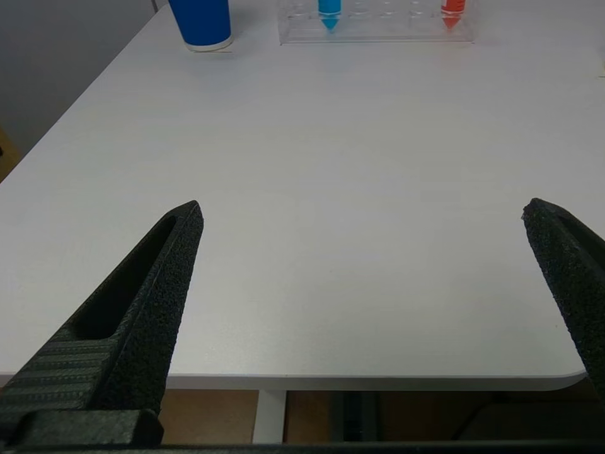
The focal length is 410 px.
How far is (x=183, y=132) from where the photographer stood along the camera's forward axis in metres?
0.411

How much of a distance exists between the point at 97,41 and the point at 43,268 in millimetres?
609

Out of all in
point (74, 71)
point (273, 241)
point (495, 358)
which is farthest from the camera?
point (74, 71)

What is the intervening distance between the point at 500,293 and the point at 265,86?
1.069ft

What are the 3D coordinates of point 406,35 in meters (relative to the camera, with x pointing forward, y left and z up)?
(0.511, -0.134, 0.247)

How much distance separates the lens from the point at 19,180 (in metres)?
0.381

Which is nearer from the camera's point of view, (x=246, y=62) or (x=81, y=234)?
(x=81, y=234)

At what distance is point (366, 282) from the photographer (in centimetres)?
27.4

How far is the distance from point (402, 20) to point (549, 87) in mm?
214

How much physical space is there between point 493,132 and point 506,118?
1.08 inches

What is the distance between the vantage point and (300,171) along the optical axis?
35.6cm

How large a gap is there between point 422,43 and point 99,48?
0.602 metres

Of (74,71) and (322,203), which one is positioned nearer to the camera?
(322,203)

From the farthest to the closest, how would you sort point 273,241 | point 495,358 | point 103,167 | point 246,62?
point 246,62
point 103,167
point 273,241
point 495,358

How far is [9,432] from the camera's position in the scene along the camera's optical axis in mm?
64

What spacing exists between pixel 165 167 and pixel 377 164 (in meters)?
0.190

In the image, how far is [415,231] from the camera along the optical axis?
0.300 m

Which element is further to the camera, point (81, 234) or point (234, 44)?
point (234, 44)

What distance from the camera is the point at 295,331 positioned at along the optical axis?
10.08 inches

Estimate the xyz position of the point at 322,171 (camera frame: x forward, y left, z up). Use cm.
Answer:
(35.4, -1.9, 4.8)

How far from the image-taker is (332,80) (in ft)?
1.473

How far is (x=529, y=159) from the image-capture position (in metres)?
0.344

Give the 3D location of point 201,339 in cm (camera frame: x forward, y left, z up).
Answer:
(25.9, 6.2, -7.0)
